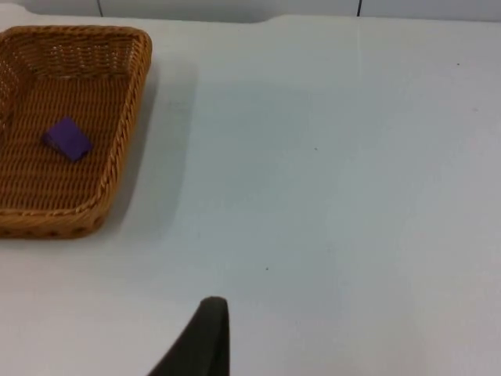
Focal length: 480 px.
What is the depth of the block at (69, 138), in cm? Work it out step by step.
Physical size ≈ 3.4 cm
Endpoints: (57, 150), (80, 130)
Size in pixels = √((80 − 57)² + (150 − 130)²) = 30 px
Depth = focal length × physical size / size in pixels = 480 × 3.4 / 30 = 54.4 cm
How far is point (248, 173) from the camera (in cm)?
51.9
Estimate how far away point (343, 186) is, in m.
0.51
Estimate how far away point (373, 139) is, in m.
0.55
